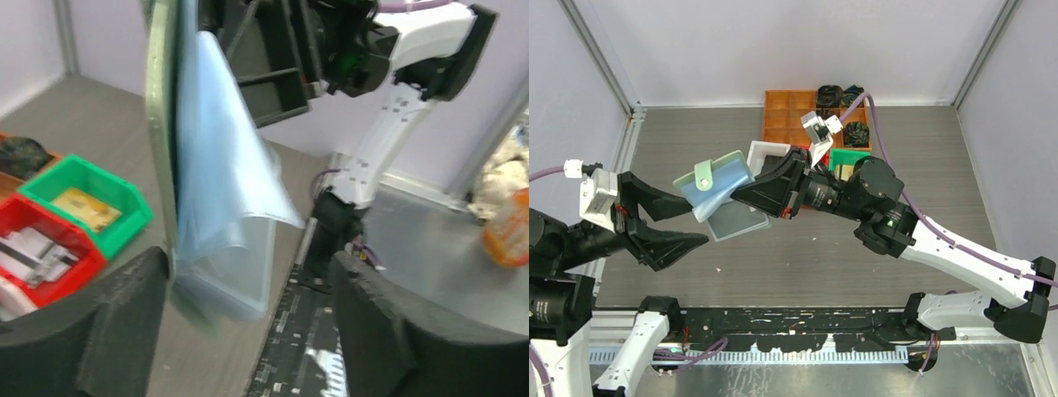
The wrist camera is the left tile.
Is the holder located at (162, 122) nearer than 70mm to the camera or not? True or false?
false

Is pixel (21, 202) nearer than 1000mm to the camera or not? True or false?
true

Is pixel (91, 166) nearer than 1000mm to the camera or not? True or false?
true

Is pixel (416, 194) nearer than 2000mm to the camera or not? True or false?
true

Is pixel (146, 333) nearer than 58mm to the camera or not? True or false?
false

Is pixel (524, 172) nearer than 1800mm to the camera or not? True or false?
true

